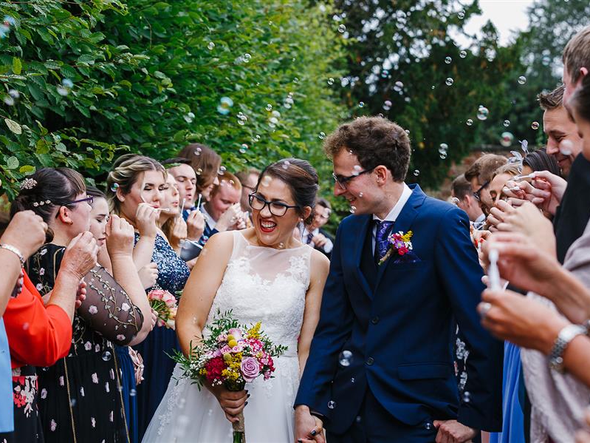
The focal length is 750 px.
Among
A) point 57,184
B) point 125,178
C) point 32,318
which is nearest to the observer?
point 32,318

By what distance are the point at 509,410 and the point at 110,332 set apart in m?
2.31

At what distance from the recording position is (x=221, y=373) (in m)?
3.89

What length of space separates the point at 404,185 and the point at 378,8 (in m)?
20.7

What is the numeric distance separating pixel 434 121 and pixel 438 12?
3507 millimetres

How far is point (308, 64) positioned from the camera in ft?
47.3

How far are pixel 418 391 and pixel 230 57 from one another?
4.60 m

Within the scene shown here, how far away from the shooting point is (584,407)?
2126 mm

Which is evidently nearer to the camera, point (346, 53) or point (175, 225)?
point (175, 225)

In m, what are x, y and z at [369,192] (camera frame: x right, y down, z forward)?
(0.40, -0.16, 4.05)

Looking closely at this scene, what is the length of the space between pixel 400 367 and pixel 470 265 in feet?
2.03

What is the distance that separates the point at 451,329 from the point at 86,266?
1.93 meters

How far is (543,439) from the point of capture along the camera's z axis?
233 centimetres

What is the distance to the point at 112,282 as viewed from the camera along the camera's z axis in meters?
4.27

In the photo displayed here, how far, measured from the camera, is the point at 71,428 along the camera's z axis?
13.3ft

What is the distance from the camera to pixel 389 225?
159 inches

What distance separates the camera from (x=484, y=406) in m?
3.57

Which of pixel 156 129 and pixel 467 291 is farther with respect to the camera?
pixel 156 129

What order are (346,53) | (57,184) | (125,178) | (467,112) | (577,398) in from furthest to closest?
(467,112)
(346,53)
(125,178)
(57,184)
(577,398)

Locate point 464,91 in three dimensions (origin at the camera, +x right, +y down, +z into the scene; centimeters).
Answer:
(524, -401, 2299)

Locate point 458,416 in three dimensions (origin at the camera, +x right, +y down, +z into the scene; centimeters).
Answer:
(79, 95, 362)

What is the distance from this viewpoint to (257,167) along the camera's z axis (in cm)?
938

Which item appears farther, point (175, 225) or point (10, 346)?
point (175, 225)
